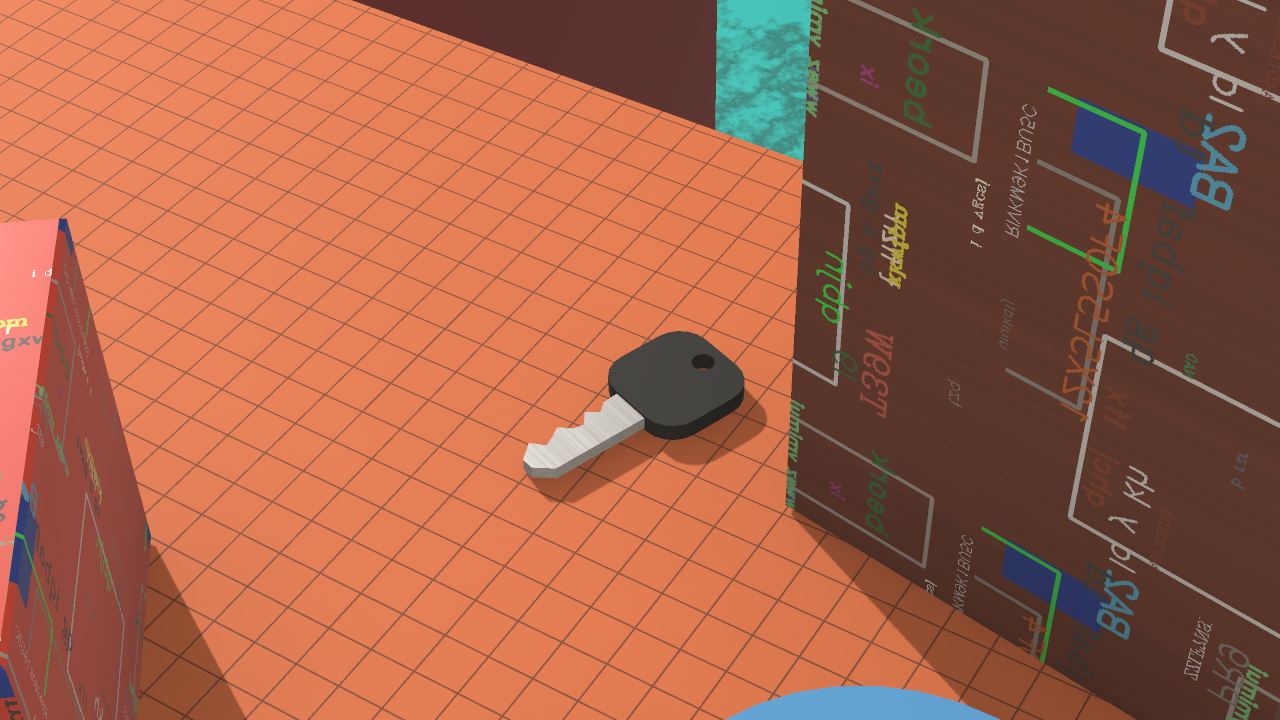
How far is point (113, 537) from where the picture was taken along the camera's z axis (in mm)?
296

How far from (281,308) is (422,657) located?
8.5 cm

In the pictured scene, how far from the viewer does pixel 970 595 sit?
1.018 feet

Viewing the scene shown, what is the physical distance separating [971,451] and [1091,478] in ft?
0.066

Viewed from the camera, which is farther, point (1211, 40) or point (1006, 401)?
point (1006, 401)

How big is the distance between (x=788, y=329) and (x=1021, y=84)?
11.9 cm

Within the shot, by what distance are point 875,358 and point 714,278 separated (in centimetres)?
8.1

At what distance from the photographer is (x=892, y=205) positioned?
275 millimetres

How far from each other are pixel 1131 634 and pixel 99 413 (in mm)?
149

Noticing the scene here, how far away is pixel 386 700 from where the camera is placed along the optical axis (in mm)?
305

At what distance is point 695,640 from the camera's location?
12.29 inches

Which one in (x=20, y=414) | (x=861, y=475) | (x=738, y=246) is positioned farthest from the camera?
(x=738, y=246)

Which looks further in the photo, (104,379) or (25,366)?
(104,379)

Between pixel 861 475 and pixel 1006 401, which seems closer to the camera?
pixel 1006 401

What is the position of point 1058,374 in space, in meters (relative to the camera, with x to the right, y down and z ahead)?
(0.055, 0.002, 0.271)

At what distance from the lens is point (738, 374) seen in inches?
13.75

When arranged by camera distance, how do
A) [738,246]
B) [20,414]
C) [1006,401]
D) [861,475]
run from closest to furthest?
[20,414] < [1006,401] < [861,475] < [738,246]

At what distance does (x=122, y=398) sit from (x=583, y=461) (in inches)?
3.18

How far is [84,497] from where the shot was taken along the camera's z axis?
278 millimetres

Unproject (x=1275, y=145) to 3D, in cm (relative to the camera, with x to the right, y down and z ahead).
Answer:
(7.0, -2.4, 22.8)

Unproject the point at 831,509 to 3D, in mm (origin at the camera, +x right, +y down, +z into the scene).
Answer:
(30, 23, 323)

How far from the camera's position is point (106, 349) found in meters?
0.361

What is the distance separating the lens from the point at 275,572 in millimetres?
323
